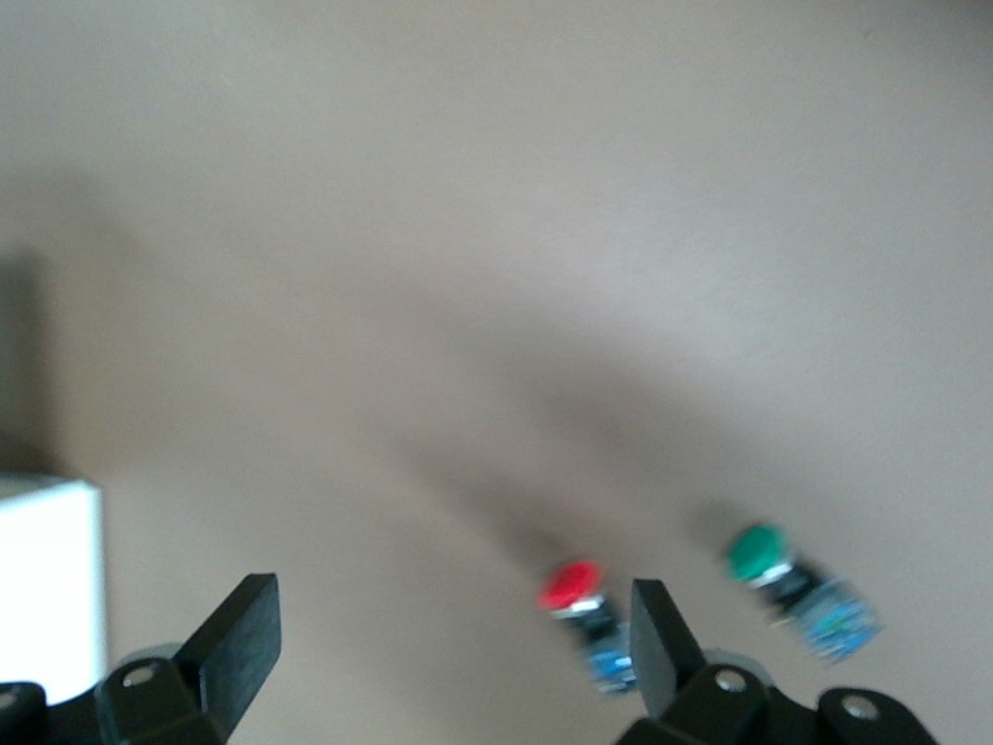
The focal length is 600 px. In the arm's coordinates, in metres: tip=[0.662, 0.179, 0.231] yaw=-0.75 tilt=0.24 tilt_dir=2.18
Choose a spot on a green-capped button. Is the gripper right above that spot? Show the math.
Green-capped button: pixel (759, 551)
Spot straight below the gripper: (565, 443)
Gap right in the picture ≈ 0.115 m
Gap up in the picture ≈ -0.056 m
Picture right, in the arm's axes = (cos(yaw), sin(yaw)) = (cos(-0.75), sin(-0.75)) = (0.732, -0.682)
Picture up, in the arm's axes = (-sin(yaw), cos(yaw)) = (0.682, 0.732)
Move = gap right × picture right + gap up × picture up = 0.115 × (0.732, -0.682) + (-0.056) × (0.682, 0.732) = (0.046, -0.119) m
Goal = tip + move = (0.662, 0.179) + (0.046, -0.119) = (0.708, 0.060) m
Length of the move = √(0.046² + (-0.119)²) = 0.128 m
Lined up (within 0.02 m)? 0.128 ≥ 0.02, so no
